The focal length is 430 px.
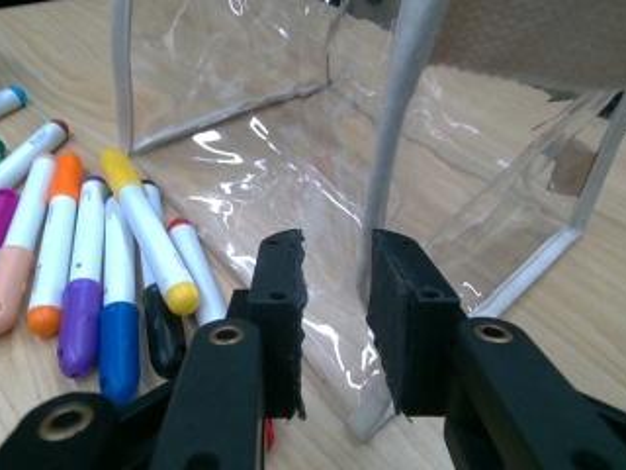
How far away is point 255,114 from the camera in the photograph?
1.152 ft

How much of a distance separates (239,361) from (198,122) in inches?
11.53

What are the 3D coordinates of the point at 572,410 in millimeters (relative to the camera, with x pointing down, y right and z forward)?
(22, 32, 54)

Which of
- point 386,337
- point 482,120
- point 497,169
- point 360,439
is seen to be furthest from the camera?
point 482,120

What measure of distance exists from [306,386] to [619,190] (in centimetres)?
28.1

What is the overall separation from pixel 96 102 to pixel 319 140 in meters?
0.19

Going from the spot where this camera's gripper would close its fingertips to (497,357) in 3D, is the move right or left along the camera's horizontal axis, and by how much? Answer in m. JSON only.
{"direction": "right", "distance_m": 0.022}

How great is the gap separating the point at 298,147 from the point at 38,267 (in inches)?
7.46

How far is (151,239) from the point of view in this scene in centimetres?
20.9

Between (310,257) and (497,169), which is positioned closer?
(310,257)

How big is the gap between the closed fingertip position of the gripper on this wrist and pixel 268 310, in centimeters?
4.1

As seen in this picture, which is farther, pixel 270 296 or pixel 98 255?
pixel 98 255

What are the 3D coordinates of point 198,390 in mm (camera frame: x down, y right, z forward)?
(21, -15, 57)

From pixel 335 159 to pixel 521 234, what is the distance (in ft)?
0.44

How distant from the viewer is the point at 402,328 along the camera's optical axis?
80mm

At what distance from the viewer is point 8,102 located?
12.57 inches

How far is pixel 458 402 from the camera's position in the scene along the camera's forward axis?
0.07 meters

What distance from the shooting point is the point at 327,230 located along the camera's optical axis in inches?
10.36

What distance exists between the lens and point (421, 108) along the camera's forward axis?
38.3 cm

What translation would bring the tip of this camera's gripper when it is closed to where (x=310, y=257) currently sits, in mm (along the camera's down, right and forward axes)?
(6, -7, 134)

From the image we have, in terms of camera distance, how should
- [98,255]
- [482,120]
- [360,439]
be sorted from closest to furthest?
[360,439] → [98,255] → [482,120]

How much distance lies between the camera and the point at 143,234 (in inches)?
8.35

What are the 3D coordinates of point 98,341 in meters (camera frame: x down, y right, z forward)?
(0.048, -0.096, 0.187)

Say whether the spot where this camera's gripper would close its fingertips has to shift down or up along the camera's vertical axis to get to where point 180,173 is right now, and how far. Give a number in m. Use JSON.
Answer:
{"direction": "up", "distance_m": 0.049}

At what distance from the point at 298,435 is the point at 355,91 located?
310 mm

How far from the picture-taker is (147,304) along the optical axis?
197 millimetres

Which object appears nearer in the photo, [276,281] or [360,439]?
[276,281]
